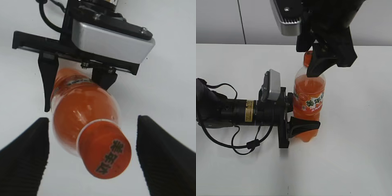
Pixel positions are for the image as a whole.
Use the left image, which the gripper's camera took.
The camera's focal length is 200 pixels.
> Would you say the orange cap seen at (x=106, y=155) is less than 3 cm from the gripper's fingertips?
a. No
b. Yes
b.
